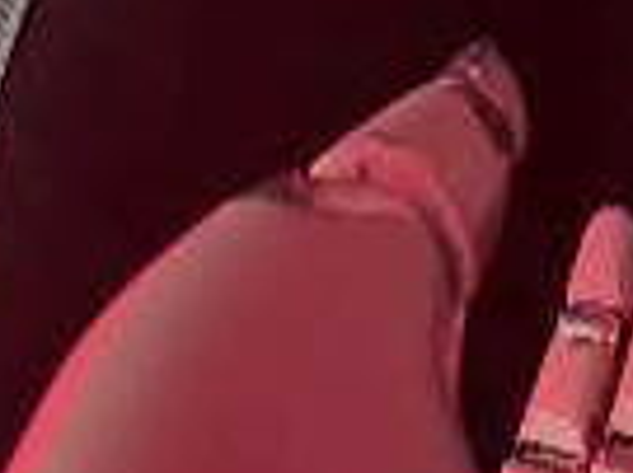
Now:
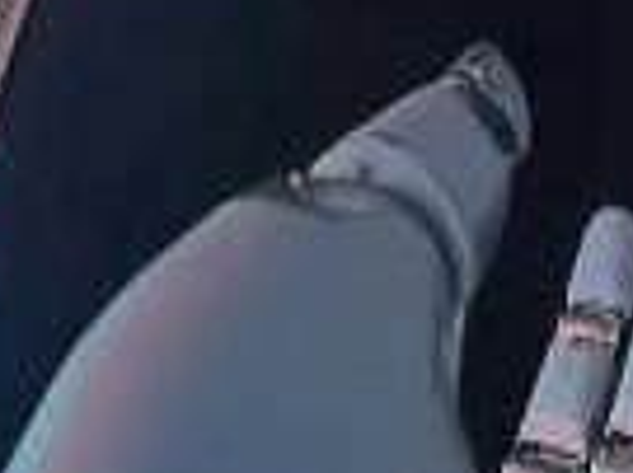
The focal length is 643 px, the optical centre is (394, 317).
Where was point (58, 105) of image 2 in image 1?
[62, 90]
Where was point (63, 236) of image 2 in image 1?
[67, 220]
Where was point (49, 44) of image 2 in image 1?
[53, 29]
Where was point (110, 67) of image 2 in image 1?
[114, 54]
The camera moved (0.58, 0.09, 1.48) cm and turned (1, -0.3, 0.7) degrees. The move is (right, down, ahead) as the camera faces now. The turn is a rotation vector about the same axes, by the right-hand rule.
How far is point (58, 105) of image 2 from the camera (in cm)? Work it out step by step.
Match in image 1: (62, 90)
Lens distortion: too large to triangulate
Estimated depth ≈ 109.8 cm
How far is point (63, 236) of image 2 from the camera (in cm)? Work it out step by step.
Match in image 1: (67, 220)
Lens distortion: too large to triangulate
Estimated depth ≈ 98.8 cm
